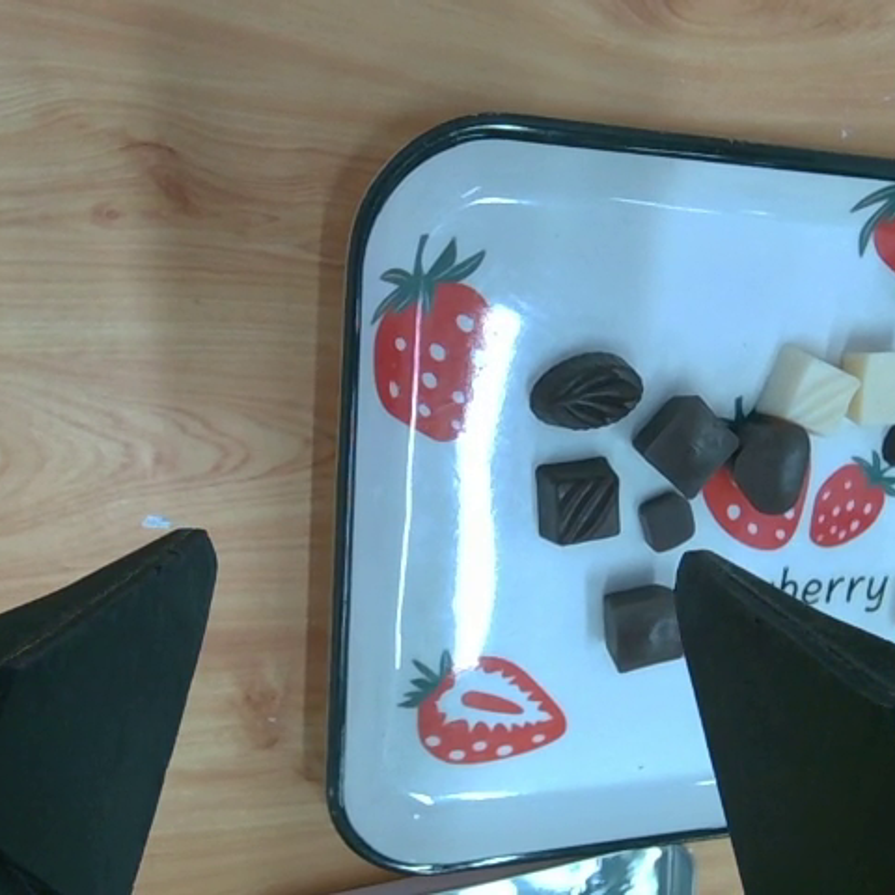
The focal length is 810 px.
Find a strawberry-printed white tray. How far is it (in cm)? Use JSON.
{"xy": [560, 241], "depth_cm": 25.7}
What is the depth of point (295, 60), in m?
0.229
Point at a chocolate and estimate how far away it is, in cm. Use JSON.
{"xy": [586, 392], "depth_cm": 26.1}
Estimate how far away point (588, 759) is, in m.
0.320
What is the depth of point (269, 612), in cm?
27.5
